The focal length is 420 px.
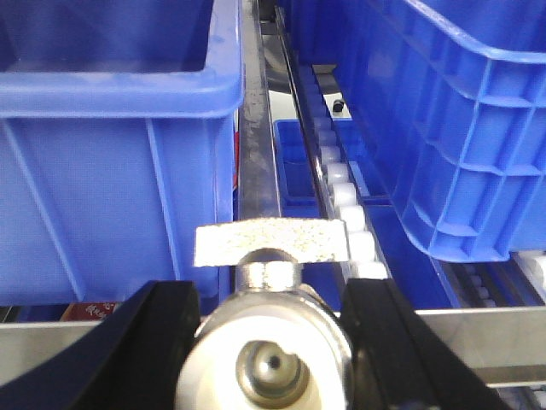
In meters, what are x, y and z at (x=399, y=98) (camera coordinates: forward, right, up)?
(0.381, 0.123, 0.080)

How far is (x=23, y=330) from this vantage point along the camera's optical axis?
0.850 feet

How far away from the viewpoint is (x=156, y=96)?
0.183m

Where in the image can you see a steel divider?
(257, 154)

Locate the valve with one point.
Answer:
[269,350]

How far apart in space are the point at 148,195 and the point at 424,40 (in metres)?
0.238

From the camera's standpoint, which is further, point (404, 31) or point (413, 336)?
point (404, 31)

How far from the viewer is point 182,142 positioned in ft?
0.698

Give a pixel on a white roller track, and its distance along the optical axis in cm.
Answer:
(341, 192), 40.7 cm

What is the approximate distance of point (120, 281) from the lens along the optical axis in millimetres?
280

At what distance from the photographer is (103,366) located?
0.072 m

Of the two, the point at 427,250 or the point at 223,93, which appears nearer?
the point at 223,93

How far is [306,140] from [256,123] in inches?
3.40

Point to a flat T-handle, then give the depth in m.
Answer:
[271, 242], 0.103 m

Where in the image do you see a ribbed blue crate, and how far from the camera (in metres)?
[461, 128], 0.280 metres

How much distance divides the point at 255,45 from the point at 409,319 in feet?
1.946

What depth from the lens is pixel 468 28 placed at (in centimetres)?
61.2

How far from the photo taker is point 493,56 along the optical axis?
0.771ft

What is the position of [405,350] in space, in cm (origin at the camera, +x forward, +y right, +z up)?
(8.0, 2.7, -3.1)

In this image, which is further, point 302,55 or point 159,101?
point 302,55

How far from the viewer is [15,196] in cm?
23.0

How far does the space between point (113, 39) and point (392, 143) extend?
0.426 meters
